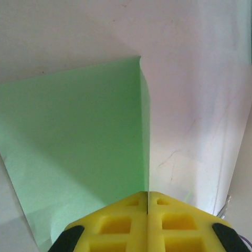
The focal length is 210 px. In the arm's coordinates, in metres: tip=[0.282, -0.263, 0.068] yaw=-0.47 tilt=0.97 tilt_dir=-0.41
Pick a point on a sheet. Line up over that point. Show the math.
Sheet: at (76, 152)
Where the gripper would land: (75, 167)
Gap right in the image: about 0.002 m
Gap up in the image: about 0.009 m
Image right, in the arm's axes = (cos(yaw), sin(yaw)) = (cos(-0.47), sin(-0.47)) = (0.892, -0.453)
Image up, in the arm's axes = (-sin(yaw), cos(yaw)) = (0.453, 0.892)
Move = gap right * image right + gap up * image up = 0.002 * (0.892, -0.453) + 0.009 * (0.453, 0.892) = (0.006, 0.007) m
Goal = tip + move = (0.282, -0.263) + (0.006, 0.007) = (0.288, -0.256) m
Distance to move = sqrt(0.006^2 + 0.007^2) = 0.009 m
Lined up to begin with (within 0.02 m)? 0.009 < 0.02, so yes
